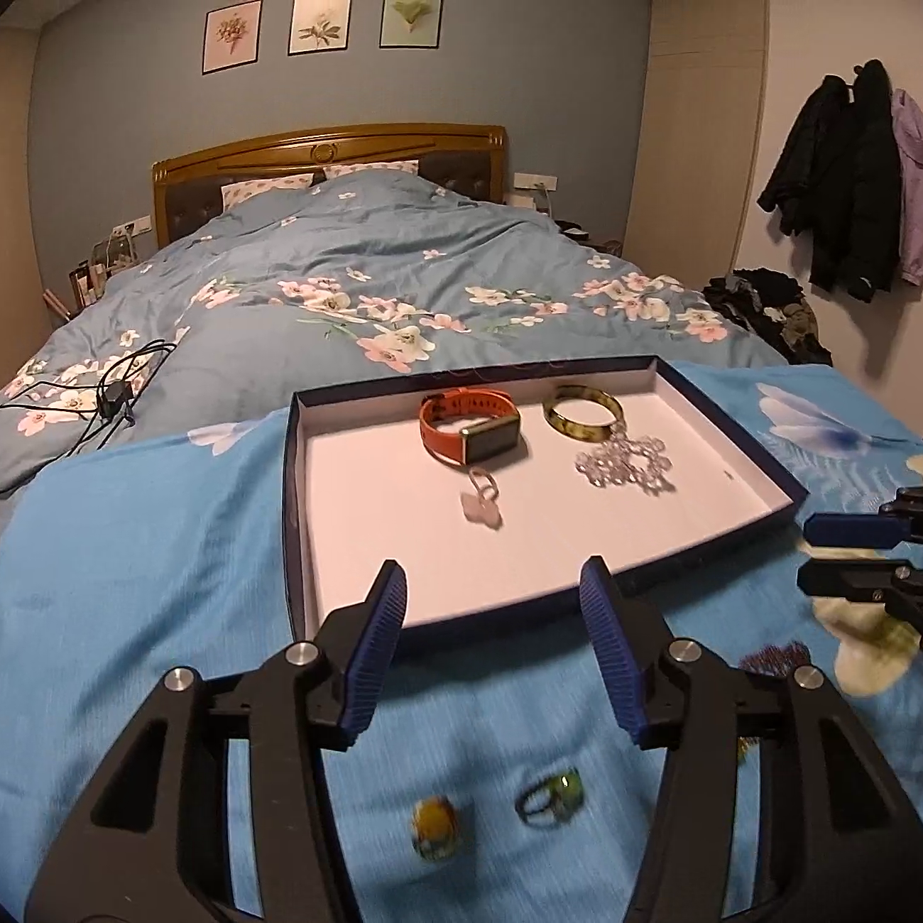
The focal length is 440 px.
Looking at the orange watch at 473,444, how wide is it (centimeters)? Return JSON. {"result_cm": 6}
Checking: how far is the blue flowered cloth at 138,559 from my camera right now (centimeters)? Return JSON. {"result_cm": 18}
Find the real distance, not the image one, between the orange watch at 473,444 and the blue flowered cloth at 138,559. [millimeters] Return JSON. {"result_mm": 215}
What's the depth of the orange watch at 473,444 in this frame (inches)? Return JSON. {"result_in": 10}
